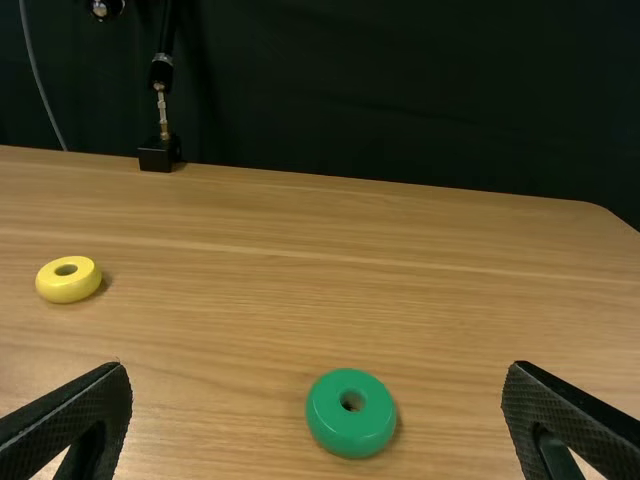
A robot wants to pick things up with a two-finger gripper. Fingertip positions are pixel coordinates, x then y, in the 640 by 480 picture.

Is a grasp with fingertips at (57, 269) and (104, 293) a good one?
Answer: Yes

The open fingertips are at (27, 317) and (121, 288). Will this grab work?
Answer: No

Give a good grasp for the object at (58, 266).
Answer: [[24, 298], [114, 274]]

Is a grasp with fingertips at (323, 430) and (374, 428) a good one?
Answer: No

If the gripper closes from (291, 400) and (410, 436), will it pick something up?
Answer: Yes

